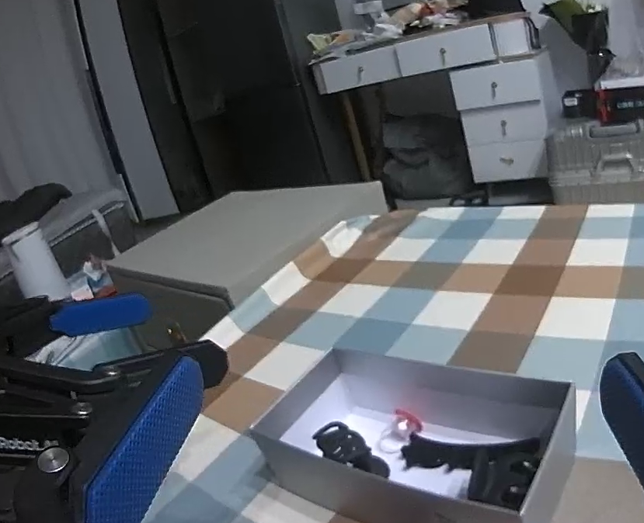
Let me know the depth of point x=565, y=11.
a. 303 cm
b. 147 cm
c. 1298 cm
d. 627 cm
b.

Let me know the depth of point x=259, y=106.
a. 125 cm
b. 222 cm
b.

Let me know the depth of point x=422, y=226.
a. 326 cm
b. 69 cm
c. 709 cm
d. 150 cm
b.

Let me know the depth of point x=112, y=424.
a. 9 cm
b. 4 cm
a.

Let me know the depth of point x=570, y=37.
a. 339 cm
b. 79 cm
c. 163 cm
c.

